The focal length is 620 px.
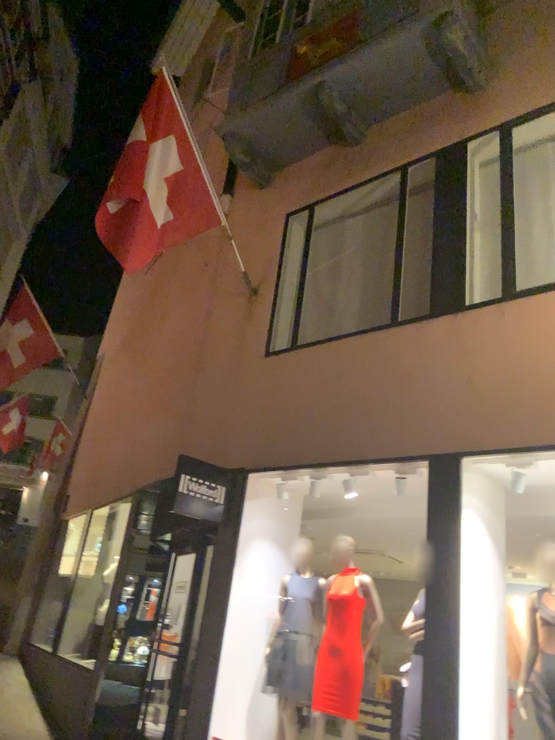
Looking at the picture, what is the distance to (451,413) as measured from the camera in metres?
4.22

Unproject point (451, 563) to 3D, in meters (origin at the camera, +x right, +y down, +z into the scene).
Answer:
(1.09, 1.26, 3.86)

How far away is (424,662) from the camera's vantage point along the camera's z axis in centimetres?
366

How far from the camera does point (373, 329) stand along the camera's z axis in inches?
197

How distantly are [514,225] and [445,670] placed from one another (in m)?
3.02

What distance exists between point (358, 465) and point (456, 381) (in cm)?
95

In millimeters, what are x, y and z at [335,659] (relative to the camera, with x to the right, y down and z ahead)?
(415, 2091, 4336)

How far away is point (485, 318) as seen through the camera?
435 centimetres

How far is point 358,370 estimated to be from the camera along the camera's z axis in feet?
15.9

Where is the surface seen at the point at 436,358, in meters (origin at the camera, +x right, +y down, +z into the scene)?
(1.16, -0.03, 4.45)

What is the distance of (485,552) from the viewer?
4.04m

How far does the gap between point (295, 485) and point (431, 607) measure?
1.52 m

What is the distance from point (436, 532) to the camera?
3971mm

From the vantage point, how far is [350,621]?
435 centimetres

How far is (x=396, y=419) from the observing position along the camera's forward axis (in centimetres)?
448
